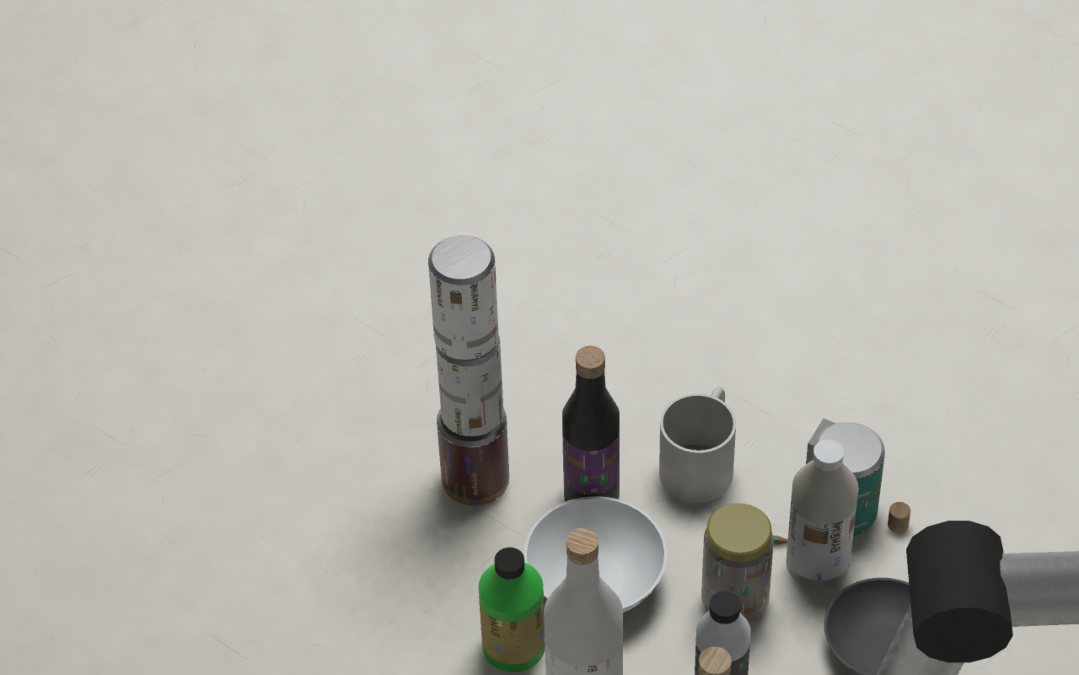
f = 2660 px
Input: Camera-to-can at (471, 392) range in cm? Answer in a sentence.
Output: From where the picture was taken, the can at (471, 392) is about 273 cm away.
Input: How far into the scene is point (854, 426), counting from the camera in cm? Tell me briefly.
Output: Point (854, 426) appears at a camera distance of 279 cm.
Input: camera to point (501, 251) distance pls
Give it in cm. Tell me briefly.
Output: Point (501, 251) sits 311 cm from the camera.
Input: I want to know how far the bottle at (512, 612) is from the camera. Give it in cm. Answer in a sentence.
Output: Relative to the camera, the bottle at (512, 612) sits at a depth of 265 cm.
Input: Along the viewing direction, how far away is the bowl at (620, 546) in cm? Answer in a sentence.
Output: From where the picture was taken, the bowl at (620, 546) is about 282 cm away.
Input: Compute the norm of the vector from the can at (471, 392) to the bowl at (620, 546). Give it in cm. Answer in a sentence.
Output: The distance of the can at (471, 392) from the bowl at (620, 546) is about 24 cm.
Input: How far into the scene is point (1020, 539), counting from the camera in cm? Tell me briefly.
Output: The depth of point (1020, 539) is 282 cm.
Input: Depth of point (139, 525) from the viewer in cm? Tell me briefly.
Output: The depth at point (139, 525) is 286 cm.
